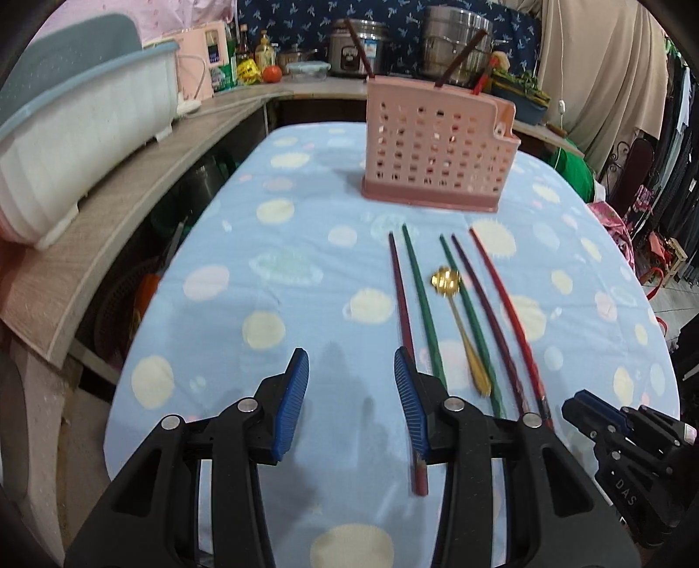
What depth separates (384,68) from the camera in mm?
804

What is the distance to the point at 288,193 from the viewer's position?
0.32 meters

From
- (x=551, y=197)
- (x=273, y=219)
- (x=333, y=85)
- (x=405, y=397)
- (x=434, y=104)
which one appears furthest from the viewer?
(x=333, y=85)

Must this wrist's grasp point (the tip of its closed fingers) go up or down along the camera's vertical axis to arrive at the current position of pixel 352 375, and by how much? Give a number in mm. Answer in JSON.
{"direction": "down", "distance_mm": 30}

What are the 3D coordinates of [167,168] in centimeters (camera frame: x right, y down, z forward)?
(-22.7, -14.3, 25.5)

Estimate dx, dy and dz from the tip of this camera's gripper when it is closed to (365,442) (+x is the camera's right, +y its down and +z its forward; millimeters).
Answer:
(10, 68, 22)

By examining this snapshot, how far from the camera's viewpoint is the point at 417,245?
0.27 metres

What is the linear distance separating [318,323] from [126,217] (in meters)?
0.22

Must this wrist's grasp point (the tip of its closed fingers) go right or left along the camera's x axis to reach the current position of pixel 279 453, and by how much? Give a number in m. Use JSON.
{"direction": "left", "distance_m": 0.020}

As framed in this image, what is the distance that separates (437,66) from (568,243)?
81.9cm

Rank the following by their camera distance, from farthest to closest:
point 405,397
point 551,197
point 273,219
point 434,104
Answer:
1. point 551,197
2. point 273,219
3. point 434,104
4. point 405,397

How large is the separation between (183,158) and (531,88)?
3.216ft

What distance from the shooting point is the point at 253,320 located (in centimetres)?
20.7

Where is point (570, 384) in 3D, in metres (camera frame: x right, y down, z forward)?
(0.198, 0.091, 0.168)

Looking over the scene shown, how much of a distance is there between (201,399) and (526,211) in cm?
44.3

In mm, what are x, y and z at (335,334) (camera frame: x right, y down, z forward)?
(-11, 39, 203)

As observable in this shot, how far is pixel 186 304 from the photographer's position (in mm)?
213

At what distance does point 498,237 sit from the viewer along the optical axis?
282 mm

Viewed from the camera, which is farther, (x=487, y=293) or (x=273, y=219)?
(x=273, y=219)

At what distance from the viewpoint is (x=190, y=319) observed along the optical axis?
8.02 inches

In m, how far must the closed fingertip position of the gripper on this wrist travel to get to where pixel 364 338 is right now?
0.07

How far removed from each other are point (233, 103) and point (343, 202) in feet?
1.28

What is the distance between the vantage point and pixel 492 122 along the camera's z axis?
0.22 metres

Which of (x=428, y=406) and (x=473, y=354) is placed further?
(x=473, y=354)

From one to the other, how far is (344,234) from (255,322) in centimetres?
12.7

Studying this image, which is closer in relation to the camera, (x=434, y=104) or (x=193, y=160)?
(x=434, y=104)

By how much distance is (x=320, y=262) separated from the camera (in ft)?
0.82
